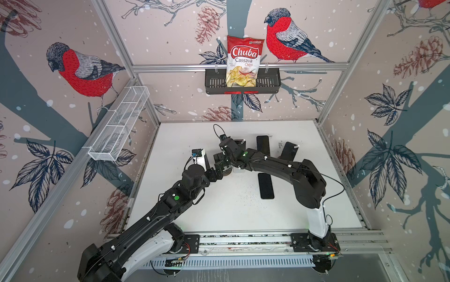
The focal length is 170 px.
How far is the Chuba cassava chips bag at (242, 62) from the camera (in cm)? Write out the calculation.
Edges: (226, 61), (258, 64)
Real span ≈ 16.7 cm
Apparent span = √((258 - 226)² + (64 - 61)²) = 32 px
Distance = focal length · real span / apparent span = 170 · 16.7 / 32 = 88.7 cm
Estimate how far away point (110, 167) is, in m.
0.81
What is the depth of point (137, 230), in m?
0.46
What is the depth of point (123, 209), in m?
0.89
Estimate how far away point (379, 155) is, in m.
0.77
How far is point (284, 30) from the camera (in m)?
0.85
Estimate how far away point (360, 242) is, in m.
0.76
